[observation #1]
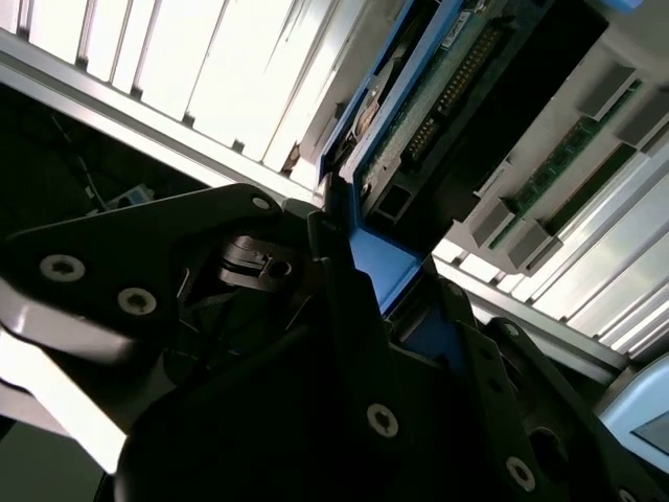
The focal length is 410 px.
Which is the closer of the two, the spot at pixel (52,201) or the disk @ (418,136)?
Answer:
disk @ (418,136)
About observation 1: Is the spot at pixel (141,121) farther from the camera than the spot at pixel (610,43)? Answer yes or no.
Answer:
Yes.
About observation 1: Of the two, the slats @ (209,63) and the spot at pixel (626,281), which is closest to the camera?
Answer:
slats @ (209,63)
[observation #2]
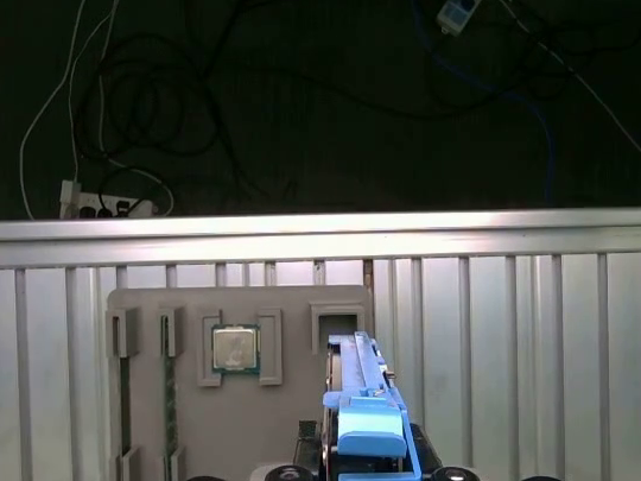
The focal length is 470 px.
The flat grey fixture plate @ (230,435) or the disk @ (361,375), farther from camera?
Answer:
flat grey fixture plate
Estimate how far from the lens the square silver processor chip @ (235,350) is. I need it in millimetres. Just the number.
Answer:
359
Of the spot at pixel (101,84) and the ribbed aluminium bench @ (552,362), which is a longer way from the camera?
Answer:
spot at pixel (101,84)
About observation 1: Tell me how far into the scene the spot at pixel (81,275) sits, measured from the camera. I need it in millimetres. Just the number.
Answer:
66
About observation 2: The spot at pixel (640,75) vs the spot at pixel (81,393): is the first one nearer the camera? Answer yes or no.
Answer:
No.
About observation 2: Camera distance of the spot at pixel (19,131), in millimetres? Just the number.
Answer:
1232
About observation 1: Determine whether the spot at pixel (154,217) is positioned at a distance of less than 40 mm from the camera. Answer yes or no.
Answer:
No.
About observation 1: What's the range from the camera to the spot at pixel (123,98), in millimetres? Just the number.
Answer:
294
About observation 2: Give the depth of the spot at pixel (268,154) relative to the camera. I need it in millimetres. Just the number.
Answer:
1230
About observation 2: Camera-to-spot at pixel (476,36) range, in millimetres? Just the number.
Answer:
1243
